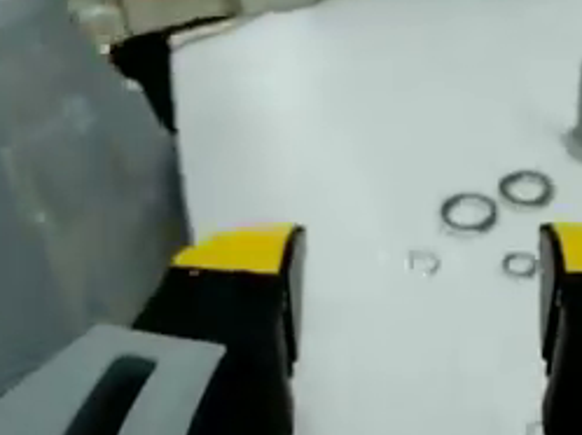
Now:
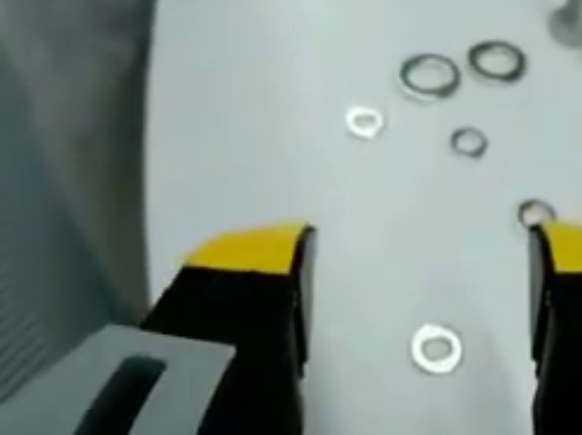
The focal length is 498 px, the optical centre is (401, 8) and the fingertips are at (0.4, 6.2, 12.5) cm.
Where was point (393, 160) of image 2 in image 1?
[451, 291]
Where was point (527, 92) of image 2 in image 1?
[558, 210]
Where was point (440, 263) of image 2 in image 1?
[504, 379]
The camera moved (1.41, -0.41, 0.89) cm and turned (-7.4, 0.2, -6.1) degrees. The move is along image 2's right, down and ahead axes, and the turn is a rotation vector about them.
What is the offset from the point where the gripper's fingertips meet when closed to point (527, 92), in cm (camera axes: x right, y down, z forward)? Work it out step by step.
In image 1: (558, 210)
Lens distortion: too large to triangulate
Estimated depth ≈ 25.6 cm
Right of the camera ≈ 6.7 cm
Down from the camera ≈ 4.5 cm
From the fingertips = (right, down, depth) - fingertips = (6.7, 4.5, 25.6) - (0.4, 6.2, 12.5) = (6.3, -1.7, 13.1) cm
Between the fingers? no
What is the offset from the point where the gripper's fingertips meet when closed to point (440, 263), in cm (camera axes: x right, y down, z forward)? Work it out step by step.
In image 1: (504, 379)
Lens distortion: too large to triangulate
Estimated depth ≈ 17.9 cm
Right of the camera ≈ 1.6 cm
Down from the camera ≈ 10.1 cm
From the fingertips = (right, down, depth) - fingertips = (1.6, 10.1, 17.9) - (0.4, 6.2, 12.5) = (1.2, 3.9, 5.4) cm
Between the fingers? no
